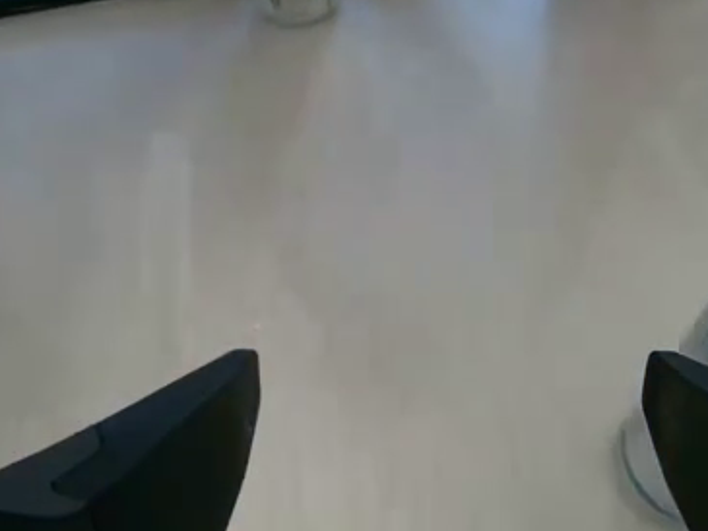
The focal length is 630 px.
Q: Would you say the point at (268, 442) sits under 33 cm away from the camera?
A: yes
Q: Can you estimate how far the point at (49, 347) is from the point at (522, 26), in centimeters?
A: 33.7 cm
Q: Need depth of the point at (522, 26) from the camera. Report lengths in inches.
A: 16.0 in
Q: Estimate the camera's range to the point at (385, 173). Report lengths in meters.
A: 0.345 m
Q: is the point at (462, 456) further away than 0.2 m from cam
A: yes
